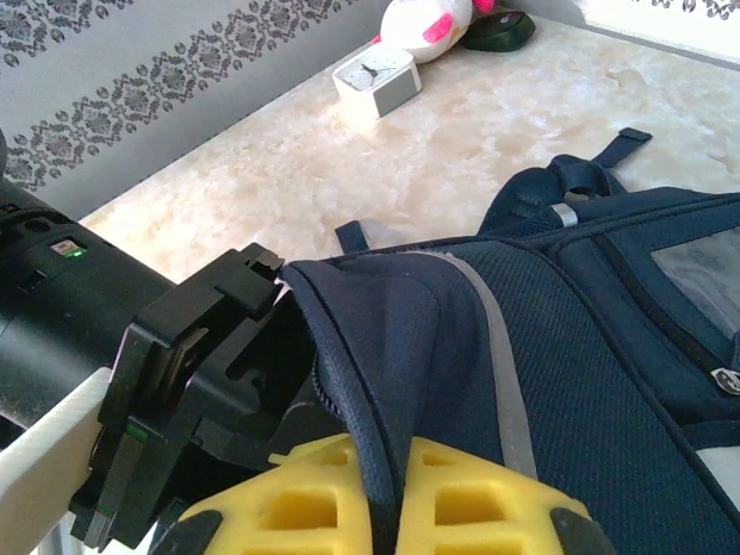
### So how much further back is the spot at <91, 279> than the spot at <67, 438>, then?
1.4 inches

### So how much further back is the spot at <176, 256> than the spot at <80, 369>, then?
15.8 inches

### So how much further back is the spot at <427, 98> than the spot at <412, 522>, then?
20.1 inches

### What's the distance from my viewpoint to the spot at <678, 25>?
18.9 inches

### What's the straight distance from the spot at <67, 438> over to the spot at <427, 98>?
21.7 inches

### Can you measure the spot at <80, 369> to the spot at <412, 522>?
4.0 inches

